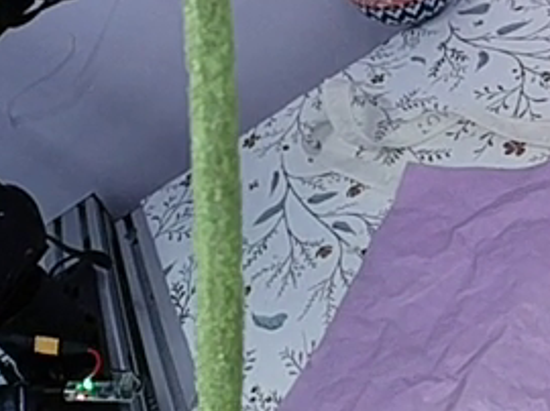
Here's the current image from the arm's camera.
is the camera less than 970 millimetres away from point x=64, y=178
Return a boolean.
True

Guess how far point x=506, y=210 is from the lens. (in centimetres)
Roughly 38.8 centimetres.

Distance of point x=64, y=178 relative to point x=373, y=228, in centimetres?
Roughly 35.5 centimetres.

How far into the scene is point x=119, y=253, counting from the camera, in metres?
Roughly 0.575 metres.

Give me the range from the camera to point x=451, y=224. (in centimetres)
Roughly 40.4 centimetres.

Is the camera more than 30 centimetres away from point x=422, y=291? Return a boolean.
True

